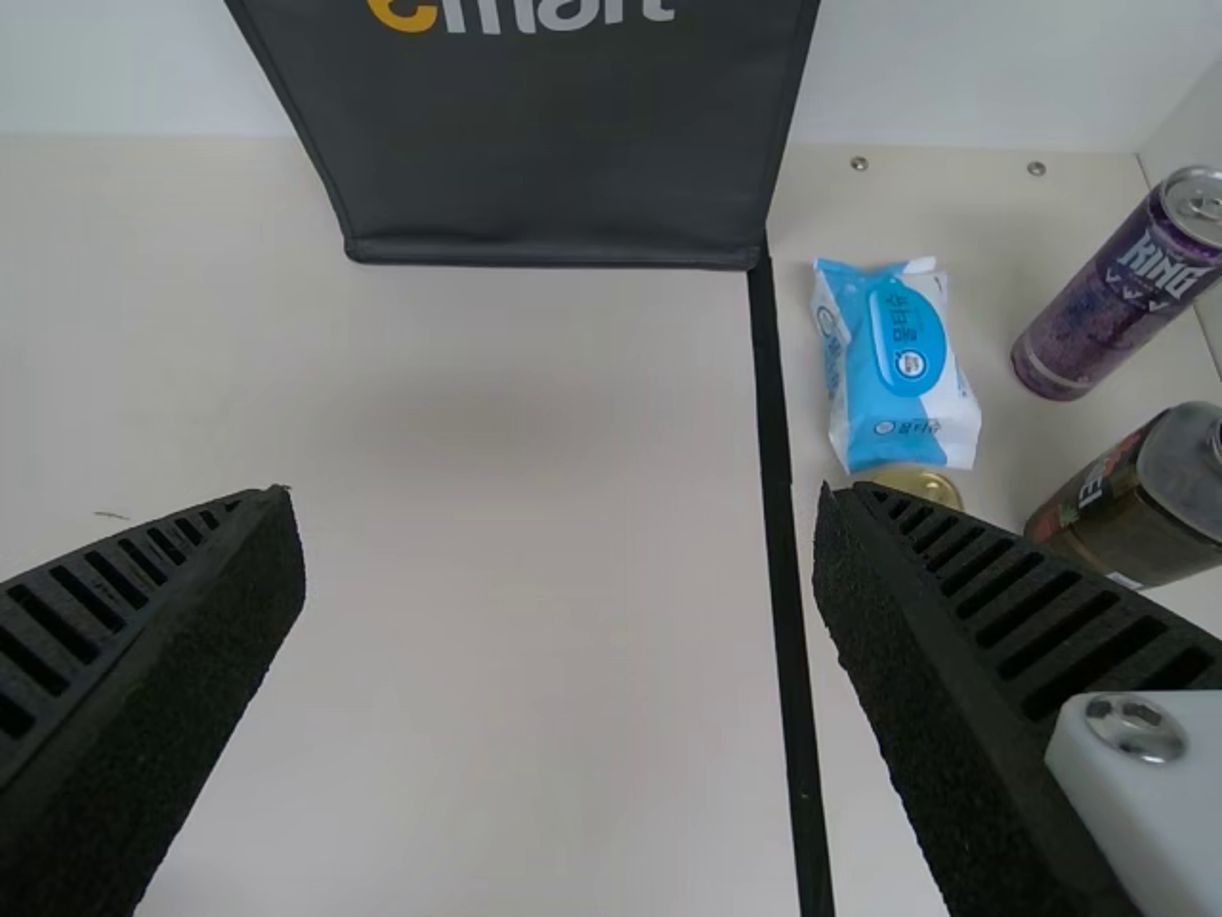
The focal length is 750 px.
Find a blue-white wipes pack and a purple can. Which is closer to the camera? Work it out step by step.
Blue-white wipes pack: at (902, 396), depth ≈ 44.5 cm
Purple can: at (1156, 266), depth ≈ 38.5 cm
Depths: 38.5 < 44.5
Closer to the camera: purple can
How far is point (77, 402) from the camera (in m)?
0.491
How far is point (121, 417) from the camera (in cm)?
48.6
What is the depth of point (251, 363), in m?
0.505
